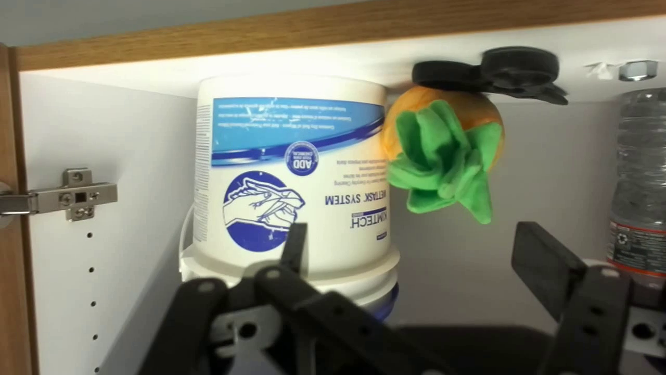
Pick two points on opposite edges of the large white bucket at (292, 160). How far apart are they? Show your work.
Actual span ≈ 14.9 cm
Edges: (196, 175), (388, 195)
Span in the image = sqrt((388 - 196)^2 + (195 - 175)^2) = 193 px
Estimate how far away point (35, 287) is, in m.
0.294
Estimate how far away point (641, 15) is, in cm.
13.5
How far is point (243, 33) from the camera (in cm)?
19.6
